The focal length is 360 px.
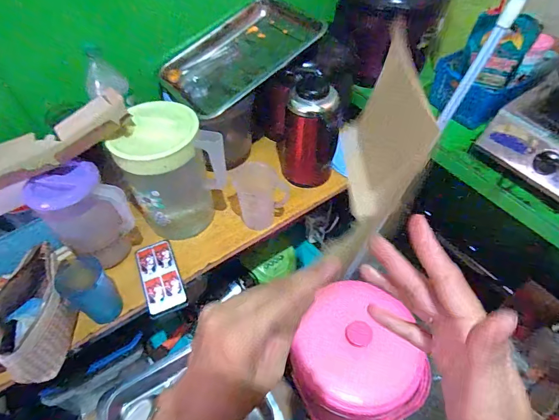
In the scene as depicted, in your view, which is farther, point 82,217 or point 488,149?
point 488,149

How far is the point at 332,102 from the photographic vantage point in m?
0.760

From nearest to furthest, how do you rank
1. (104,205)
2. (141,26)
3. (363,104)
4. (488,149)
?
(104,205) < (488,149) < (141,26) < (363,104)

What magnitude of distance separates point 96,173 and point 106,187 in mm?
30

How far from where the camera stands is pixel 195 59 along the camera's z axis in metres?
0.876

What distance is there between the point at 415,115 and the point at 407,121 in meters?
0.024

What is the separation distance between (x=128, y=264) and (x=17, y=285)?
0.220 meters

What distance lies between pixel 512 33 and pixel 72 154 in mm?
939

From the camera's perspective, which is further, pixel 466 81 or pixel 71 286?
pixel 466 81

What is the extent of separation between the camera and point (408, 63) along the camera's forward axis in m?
0.969

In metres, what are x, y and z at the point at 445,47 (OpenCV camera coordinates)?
(0.469, -0.460, 1.027)

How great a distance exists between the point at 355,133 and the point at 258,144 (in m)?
0.289

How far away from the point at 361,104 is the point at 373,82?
0.066 meters

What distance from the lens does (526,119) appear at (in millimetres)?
786

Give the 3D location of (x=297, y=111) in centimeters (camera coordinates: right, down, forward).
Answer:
(3.8, -20.9, 77.1)

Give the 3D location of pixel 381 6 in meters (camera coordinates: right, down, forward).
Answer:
(0.265, -0.529, 0.945)

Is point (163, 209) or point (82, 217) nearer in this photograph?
point (82, 217)

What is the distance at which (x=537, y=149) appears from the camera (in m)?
0.743

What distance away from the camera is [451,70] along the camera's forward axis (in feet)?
2.946

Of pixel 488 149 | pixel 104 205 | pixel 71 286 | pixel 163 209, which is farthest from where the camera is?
pixel 488 149

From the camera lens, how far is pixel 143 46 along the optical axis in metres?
0.961

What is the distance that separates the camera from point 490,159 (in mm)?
817

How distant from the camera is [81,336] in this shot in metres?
0.682
